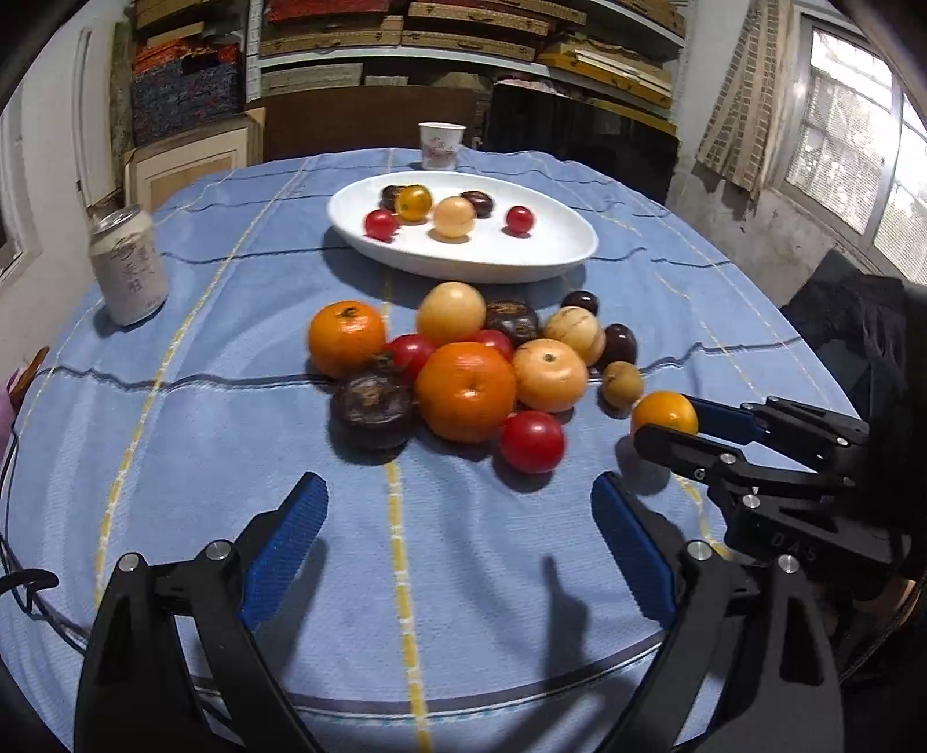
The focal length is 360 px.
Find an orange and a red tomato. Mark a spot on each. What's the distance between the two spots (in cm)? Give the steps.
Orange: at (464, 388), depth ≈ 15.3 cm
Red tomato: at (532, 443), depth ≈ 15.1 cm
Offset across the image ≈ 3.8 cm
Depth offset = 15.3 - 15.1 = 0.2 cm
Straight-line distance = √(offset across the image² + depth offset²) = √(3.8² + 0.2²) = 3.8 cm
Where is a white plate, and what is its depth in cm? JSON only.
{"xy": [561, 239], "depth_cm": 33.7}
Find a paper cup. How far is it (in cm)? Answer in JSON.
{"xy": [439, 136], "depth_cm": 46.1}
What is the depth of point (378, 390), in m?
0.166
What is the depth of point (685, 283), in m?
0.350
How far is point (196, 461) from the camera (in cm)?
14.3
